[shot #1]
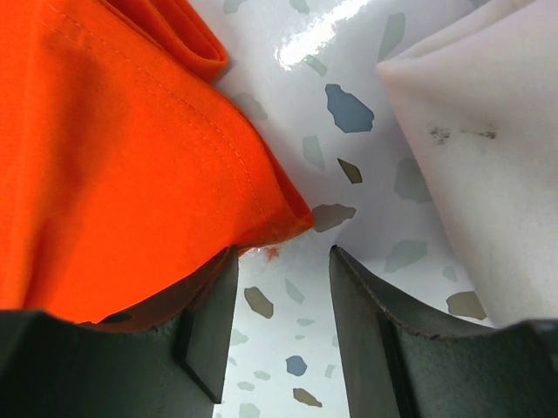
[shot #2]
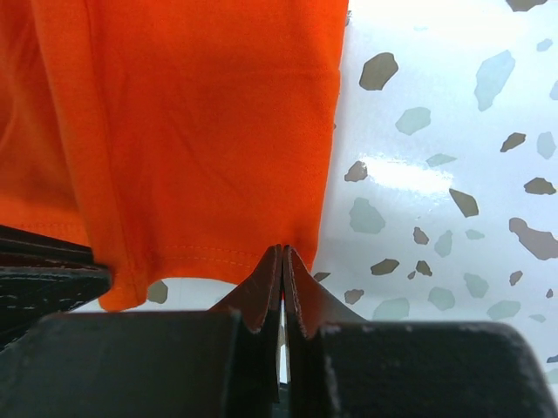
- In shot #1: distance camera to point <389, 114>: 0.122 metres
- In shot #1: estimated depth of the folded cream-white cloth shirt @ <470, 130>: 0.080 metres
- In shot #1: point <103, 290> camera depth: 0.186 metres
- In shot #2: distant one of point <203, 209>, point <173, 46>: point <203, 209>
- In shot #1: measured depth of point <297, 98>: 0.126 metres
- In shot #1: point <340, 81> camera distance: 0.121 metres
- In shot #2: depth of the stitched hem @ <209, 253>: 0.170 metres
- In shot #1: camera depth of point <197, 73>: 0.124 metres
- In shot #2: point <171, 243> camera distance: 0.169 metres
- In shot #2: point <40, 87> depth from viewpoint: 0.143 metres
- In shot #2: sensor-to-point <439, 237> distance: 0.161 metres
